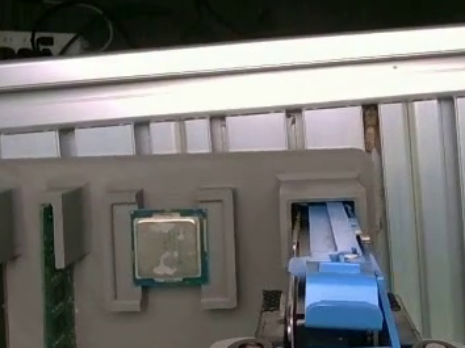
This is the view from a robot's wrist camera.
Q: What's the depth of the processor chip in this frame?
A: 9.9 inches
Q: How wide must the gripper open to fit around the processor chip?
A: 1.4 inches
